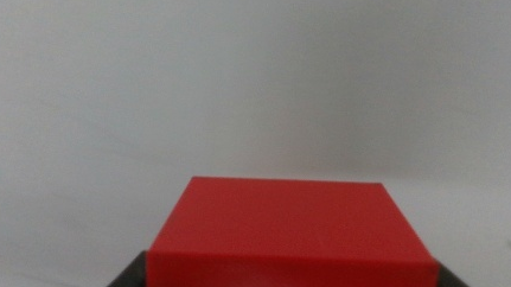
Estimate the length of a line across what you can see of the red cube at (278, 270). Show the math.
Real size ≈ 5.4 cm
Opposite edges: (147, 270), (436, 270)
Apparent size = 436 - 147 = 289 px
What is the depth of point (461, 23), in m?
0.172
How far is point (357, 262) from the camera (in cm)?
9.1
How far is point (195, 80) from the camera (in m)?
0.171
